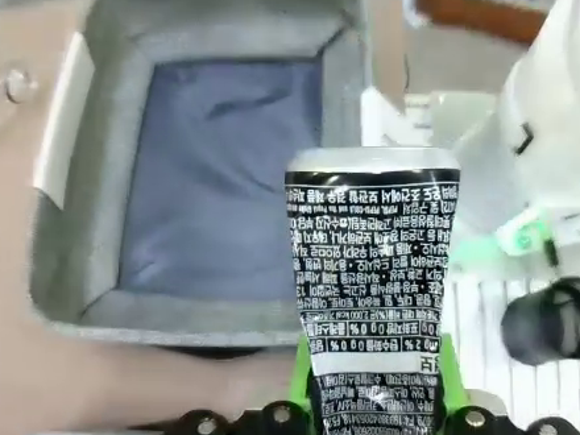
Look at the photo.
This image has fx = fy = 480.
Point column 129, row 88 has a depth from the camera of 16.0 inches.
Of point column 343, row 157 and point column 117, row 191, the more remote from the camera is point column 117, row 191.
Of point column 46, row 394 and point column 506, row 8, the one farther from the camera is point column 506, row 8.
